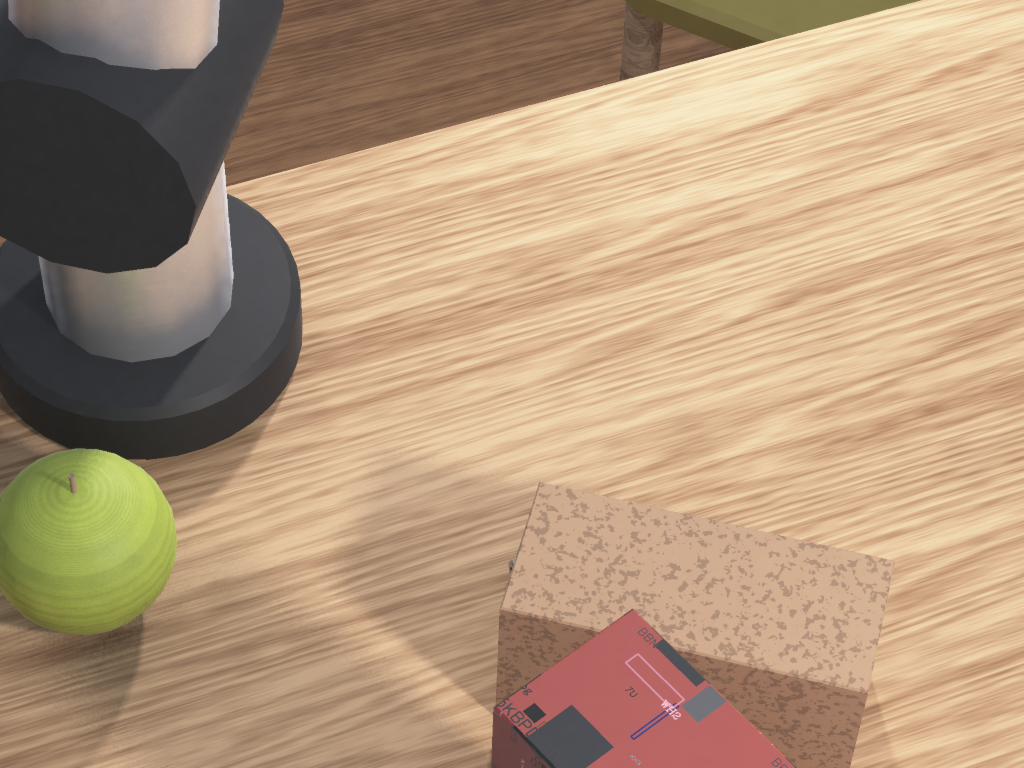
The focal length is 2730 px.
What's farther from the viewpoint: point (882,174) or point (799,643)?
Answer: Point (882,174)
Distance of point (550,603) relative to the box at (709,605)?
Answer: About 60mm
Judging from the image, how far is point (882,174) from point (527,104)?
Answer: About 1193mm
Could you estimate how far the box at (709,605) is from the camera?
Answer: About 1032mm
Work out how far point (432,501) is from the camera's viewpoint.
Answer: About 1155mm
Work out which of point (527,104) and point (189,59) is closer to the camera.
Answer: Point (189,59)
